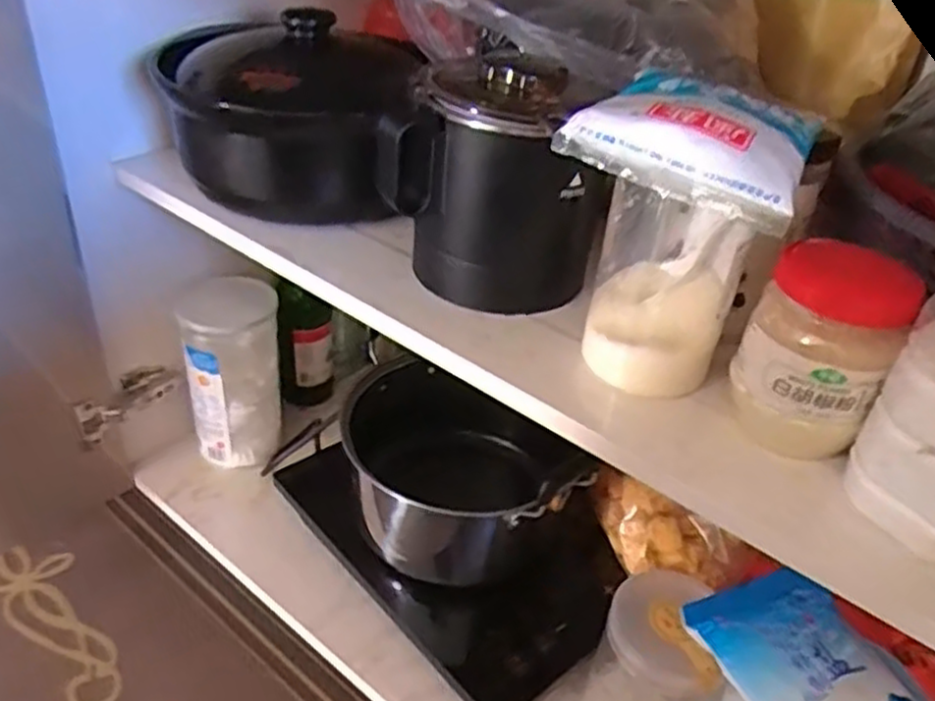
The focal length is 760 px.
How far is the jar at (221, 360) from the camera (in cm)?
85.7
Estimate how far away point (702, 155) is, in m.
0.382
